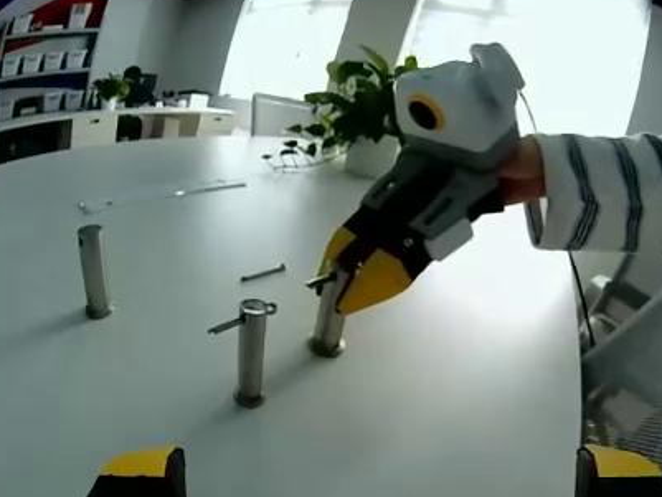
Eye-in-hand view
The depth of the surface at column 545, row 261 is 61 centimetres.
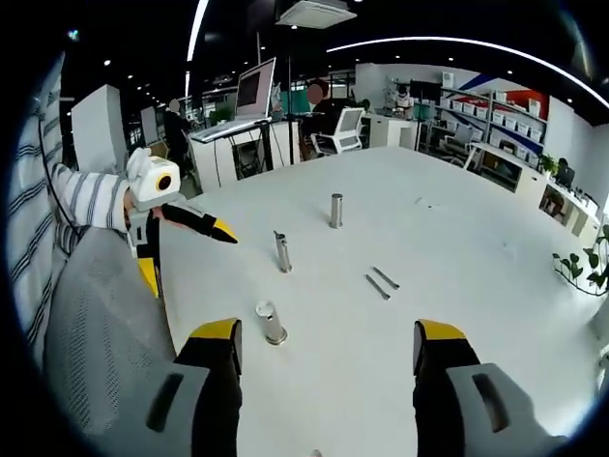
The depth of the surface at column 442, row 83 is 326 centimetres.
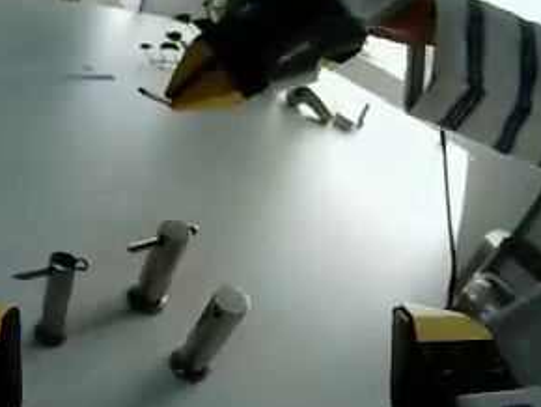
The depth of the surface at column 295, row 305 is 33 centimetres.
